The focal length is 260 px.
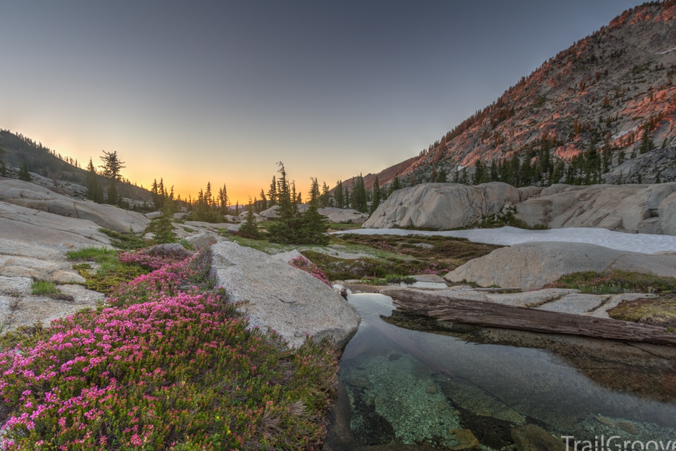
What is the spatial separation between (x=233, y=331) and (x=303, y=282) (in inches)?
169

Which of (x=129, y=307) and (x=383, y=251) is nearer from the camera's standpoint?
(x=129, y=307)

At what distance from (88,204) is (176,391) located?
28.6 metres

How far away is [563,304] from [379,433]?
8.84 m

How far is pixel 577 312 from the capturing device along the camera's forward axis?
8.85m

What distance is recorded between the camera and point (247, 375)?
15.1ft

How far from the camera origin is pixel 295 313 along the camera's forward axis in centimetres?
743

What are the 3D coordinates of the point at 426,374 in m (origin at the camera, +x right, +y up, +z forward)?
(2.11, -3.57, 6.30)

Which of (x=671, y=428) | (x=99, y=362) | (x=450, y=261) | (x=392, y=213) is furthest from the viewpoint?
(x=392, y=213)

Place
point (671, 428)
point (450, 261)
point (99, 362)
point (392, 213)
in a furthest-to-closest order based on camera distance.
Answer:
point (392, 213) → point (450, 261) → point (671, 428) → point (99, 362)

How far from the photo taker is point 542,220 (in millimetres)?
49961

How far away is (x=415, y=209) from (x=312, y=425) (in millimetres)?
58045

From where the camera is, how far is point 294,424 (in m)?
4.09

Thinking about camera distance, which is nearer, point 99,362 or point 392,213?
point 99,362

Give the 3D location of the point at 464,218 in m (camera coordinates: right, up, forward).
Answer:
(26.18, 1.19, 55.15)

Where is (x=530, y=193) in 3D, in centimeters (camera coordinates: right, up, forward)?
(4206, 680, 5879)

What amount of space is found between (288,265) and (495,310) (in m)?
7.88

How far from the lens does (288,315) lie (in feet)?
23.5

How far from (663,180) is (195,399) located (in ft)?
374

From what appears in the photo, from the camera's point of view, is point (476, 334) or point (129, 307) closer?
point (129, 307)

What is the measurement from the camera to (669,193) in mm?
37233

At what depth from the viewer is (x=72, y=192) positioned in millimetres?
34578

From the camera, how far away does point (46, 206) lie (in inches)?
801
